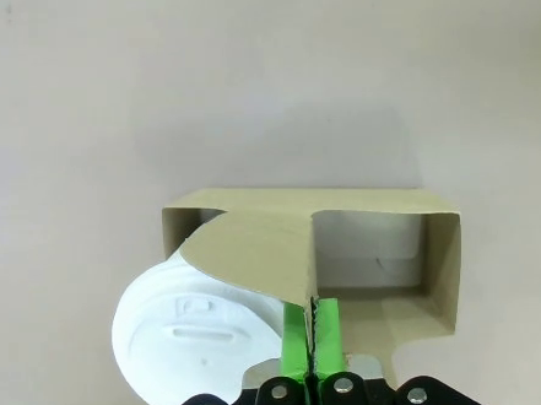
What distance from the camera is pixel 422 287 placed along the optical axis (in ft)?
1.123

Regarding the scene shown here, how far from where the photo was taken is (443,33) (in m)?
0.324

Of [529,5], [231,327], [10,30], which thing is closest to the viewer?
[231,327]

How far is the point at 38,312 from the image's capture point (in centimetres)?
37.9

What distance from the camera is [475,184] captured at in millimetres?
334

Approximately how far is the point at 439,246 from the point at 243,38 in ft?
0.731

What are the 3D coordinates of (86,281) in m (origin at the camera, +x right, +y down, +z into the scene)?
(-0.165, 0.069, 0.371)

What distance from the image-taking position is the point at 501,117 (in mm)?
326

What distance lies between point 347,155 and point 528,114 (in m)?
0.160

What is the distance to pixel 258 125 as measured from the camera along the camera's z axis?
34.5 centimetres

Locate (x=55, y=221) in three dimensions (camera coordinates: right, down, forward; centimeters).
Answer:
(-19.3, 1.6, 36.8)

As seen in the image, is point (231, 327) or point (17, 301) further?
point (17, 301)

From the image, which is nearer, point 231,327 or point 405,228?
point 231,327

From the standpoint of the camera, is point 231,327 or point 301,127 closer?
point 231,327

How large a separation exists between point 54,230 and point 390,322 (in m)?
0.296

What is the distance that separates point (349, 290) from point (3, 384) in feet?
1.246

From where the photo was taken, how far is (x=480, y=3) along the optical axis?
31.7cm

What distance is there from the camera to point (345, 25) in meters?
0.330

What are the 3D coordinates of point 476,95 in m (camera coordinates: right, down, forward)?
(0.165, -0.088, 0.326)

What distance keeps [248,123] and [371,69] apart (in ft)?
0.346

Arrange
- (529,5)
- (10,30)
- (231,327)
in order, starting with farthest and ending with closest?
(10,30)
(529,5)
(231,327)

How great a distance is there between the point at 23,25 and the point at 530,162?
471 mm

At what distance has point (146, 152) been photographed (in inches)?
13.96
